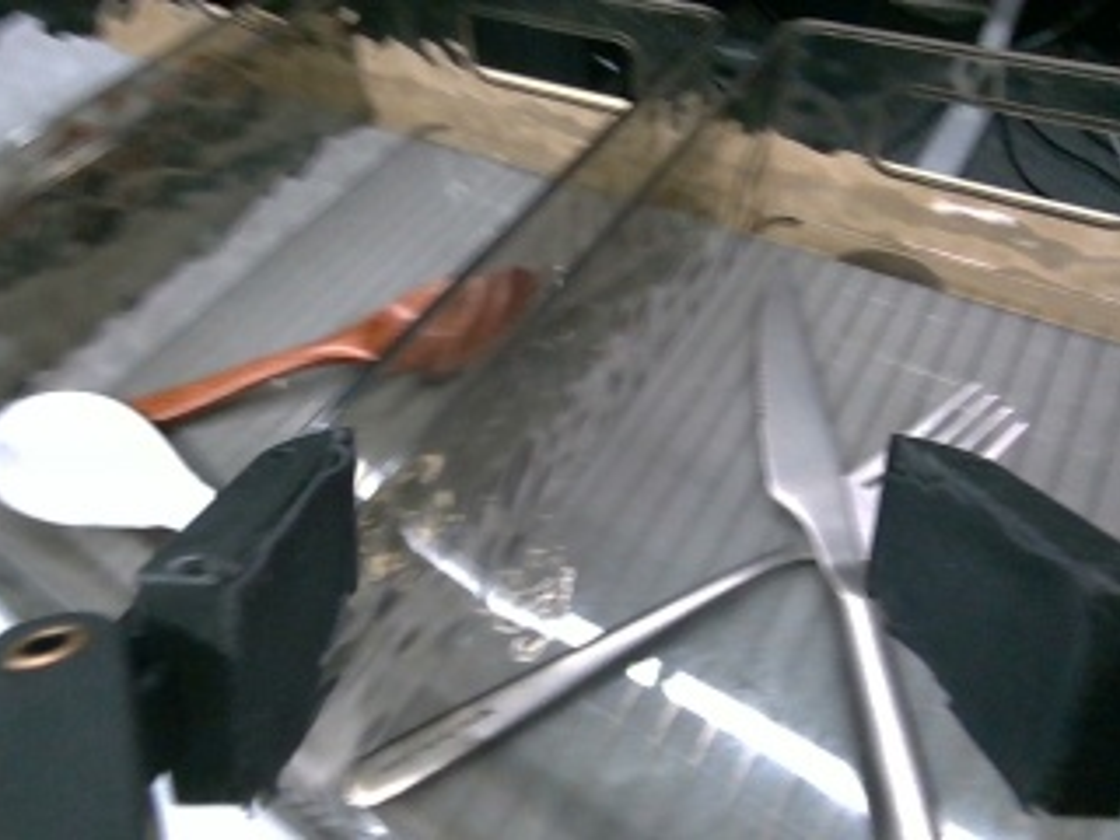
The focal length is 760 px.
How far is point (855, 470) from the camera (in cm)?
21.9
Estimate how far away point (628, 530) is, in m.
0.220
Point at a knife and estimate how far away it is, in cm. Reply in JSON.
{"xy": [481, 722], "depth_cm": 18.8}
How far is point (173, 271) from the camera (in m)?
0.298
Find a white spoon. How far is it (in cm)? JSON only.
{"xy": [78, 463], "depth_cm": 23.4}
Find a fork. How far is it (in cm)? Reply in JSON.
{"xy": [974, 425], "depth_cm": 22.7}
